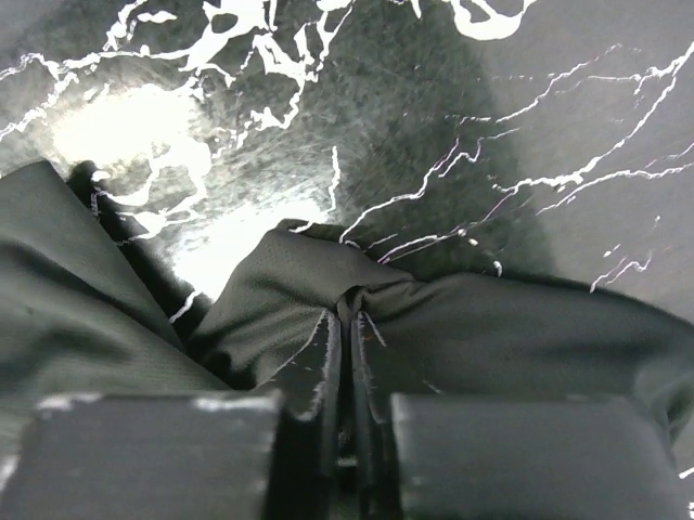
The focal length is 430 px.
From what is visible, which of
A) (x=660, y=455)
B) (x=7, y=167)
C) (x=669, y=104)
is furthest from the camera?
(x=7, y=167)

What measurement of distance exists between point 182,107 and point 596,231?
5.90 inches

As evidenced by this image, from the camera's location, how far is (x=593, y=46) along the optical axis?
13.1 centimetres

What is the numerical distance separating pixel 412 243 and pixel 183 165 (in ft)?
0.285

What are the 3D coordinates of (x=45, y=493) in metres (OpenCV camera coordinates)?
(-0.022, 0.016, 0.030)

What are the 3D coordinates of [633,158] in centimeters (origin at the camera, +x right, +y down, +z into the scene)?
(9.3, -3.5, 13.8)

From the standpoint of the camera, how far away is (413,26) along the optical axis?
0.134 meters

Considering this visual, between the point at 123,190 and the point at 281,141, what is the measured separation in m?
0.063

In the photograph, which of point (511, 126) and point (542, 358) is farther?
point (542, 358)

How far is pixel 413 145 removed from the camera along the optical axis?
144mm

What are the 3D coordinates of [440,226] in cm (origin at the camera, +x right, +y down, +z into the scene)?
(3.2, -1.3, 15.0)

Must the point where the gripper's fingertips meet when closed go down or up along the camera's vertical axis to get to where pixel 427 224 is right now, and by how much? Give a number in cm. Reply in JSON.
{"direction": "up", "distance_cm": 3.3}

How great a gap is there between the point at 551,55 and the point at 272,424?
0.142 meters

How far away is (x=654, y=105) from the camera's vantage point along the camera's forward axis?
0.439 ft

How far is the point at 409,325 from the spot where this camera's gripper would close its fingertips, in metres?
0.027

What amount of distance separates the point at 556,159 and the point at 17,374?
0.217 meters

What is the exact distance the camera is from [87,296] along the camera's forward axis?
0.161m

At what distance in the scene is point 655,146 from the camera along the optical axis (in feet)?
0.449

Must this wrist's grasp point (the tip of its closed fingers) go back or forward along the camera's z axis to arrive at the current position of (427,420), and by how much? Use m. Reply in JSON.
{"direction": "back", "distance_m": 0.110}

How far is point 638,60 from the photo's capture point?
13.1cm

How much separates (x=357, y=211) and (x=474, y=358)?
72mm

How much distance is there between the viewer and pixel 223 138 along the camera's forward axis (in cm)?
14.8

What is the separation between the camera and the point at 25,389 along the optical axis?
16.6cm

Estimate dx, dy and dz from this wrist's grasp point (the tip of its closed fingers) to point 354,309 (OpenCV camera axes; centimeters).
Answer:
(0.3, -0.3, 0.9)

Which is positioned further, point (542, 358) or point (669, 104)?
point (542, 358)

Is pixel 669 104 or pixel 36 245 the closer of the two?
pixel 669 104

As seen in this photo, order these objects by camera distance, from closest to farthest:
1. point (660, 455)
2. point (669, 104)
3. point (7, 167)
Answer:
point (660, 455), point (669, 104), point (7, 167)
